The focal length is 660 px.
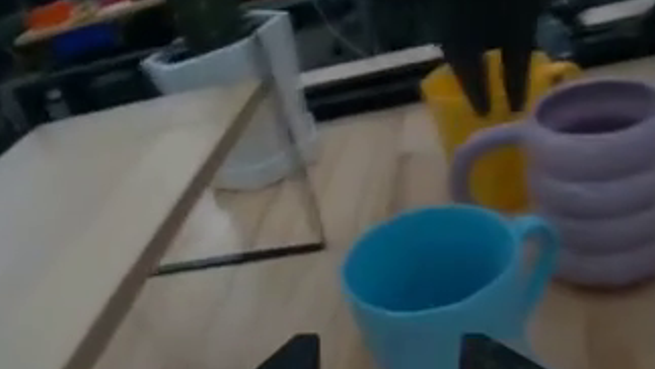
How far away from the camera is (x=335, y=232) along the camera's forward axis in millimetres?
541

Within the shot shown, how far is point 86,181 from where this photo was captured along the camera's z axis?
38.5cm

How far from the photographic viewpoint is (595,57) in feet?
2.22

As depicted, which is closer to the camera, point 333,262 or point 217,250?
point 333,262

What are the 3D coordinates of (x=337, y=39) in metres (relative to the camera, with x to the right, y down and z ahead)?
(0.054, -0.729, 3.448)

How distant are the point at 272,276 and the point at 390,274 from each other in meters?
0.18

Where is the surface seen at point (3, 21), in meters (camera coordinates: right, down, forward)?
(-1.701, -0.847, 3.573)

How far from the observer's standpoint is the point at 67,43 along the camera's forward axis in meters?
3.16

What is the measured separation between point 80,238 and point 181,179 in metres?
0.06

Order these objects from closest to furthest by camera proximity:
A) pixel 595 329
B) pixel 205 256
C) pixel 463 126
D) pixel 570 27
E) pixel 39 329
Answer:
pixel 39 329
pixel 595 329
pixel 463 126
pixel 205 256
pixel 570 27

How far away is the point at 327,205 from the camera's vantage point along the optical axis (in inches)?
22.96

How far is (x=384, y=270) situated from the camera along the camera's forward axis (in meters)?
0.34

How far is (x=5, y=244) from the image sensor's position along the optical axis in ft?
1.12

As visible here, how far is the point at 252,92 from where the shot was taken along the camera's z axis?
44.2cm

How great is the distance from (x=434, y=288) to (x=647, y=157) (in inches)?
5.20

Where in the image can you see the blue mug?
(437, 307)

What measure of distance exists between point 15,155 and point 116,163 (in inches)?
5.00

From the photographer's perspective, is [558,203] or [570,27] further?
[570,27]
